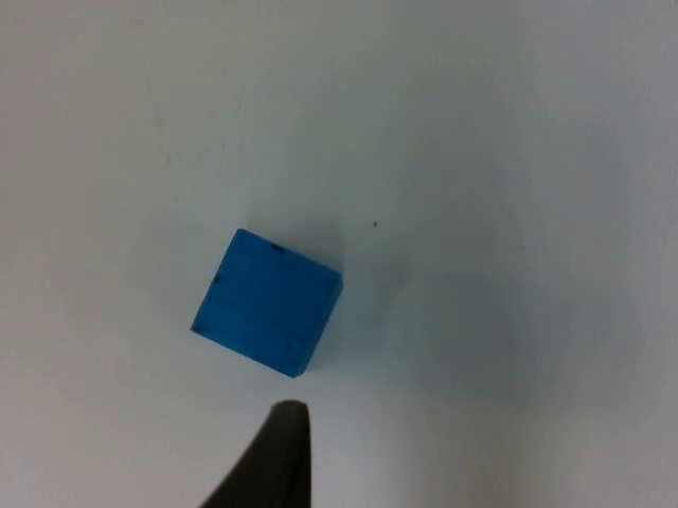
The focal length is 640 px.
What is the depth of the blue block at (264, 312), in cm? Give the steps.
Actual span ≈ 4.9 cm
Edge pixels: (245, 354), (292, 251)
Apparent span = √((292 − 245)² + (354 − 251)²) = 113 px
Distance = focal length × actual span ÷ apparent span = 640 × 4.9 ÷ 113 = 27.8 cm
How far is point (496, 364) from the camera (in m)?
0.317
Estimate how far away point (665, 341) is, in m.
0.313
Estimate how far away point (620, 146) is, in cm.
32.5
